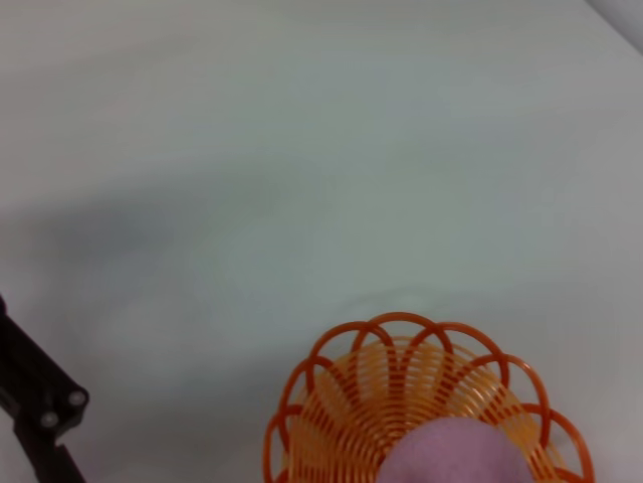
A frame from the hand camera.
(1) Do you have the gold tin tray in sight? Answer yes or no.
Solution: no
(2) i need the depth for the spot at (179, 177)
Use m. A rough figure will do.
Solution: about 0.38 m
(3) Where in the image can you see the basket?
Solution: (332, 404)
